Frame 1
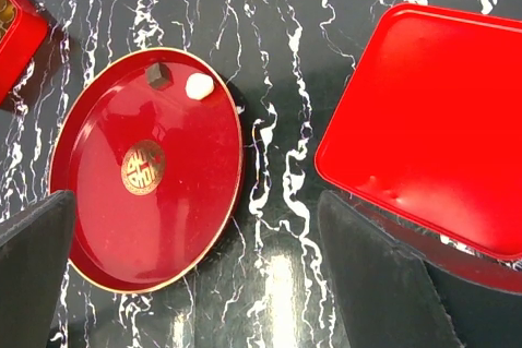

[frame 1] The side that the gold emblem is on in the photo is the left.
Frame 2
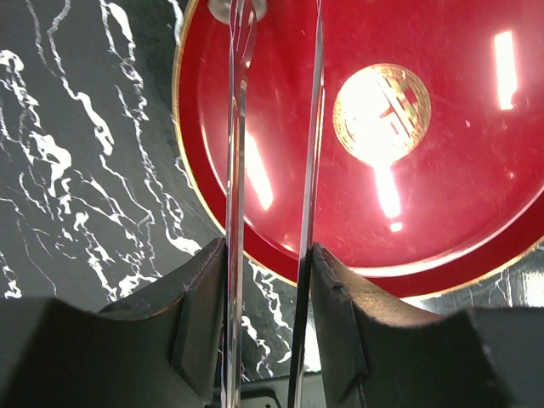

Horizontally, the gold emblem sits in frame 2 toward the right.
